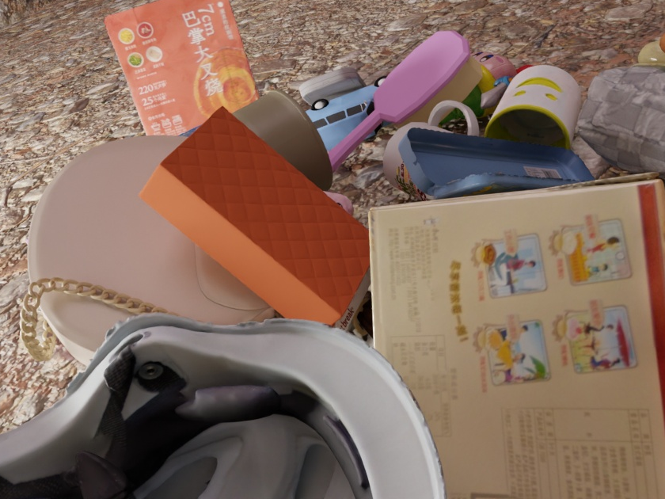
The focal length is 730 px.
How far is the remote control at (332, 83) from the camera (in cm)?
94.9
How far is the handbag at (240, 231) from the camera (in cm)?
57.7
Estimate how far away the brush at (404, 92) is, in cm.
84.3
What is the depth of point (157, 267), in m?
0.573
